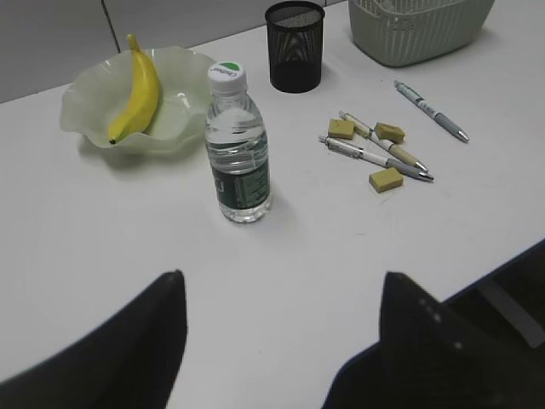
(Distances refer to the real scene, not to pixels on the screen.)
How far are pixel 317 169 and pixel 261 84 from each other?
0.197 meters

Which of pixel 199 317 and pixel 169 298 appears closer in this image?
pixel 169 298

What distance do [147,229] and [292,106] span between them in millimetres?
265

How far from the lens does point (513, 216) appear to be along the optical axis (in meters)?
0.441

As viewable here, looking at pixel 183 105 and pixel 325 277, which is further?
pixel 183 105

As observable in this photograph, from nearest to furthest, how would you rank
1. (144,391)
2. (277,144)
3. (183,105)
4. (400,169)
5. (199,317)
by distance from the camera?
1. (144,391)
2. (199,317)
3. (400,169)
4. (277,144)
5. (183,105)

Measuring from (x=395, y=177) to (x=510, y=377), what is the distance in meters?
0.417

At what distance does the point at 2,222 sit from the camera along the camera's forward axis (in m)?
0.468

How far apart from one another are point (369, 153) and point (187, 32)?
0.392 metres

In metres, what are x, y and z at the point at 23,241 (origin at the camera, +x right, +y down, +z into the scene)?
(-0.265, 0.056, 0.449)

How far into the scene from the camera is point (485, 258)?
0.409m

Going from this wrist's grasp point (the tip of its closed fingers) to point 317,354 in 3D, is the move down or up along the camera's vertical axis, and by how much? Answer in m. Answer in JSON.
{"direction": "down", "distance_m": 0.104}

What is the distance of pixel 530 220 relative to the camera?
0.438 metres

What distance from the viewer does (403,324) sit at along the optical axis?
100mm

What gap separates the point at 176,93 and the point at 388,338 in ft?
1.836

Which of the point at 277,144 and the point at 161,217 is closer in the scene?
the point at 161,217

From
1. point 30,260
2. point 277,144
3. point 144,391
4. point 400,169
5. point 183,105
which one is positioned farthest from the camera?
point 183,105

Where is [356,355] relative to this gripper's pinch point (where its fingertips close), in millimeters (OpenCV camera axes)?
(67, 104, 231)

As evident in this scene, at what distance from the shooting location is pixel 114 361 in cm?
7.4

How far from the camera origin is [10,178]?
51.7 cm

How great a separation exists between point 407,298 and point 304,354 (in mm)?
278

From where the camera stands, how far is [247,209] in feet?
1.411

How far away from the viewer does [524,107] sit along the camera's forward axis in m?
0.562

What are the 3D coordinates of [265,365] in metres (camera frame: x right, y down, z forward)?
(-0.006, 0.146, 0.349)

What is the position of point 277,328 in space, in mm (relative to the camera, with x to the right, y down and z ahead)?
(4, 123, 370)

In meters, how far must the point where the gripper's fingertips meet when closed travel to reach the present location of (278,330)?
0.265

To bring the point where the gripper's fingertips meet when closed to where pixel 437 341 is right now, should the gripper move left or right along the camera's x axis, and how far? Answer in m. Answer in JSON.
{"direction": "right", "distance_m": 0.030}
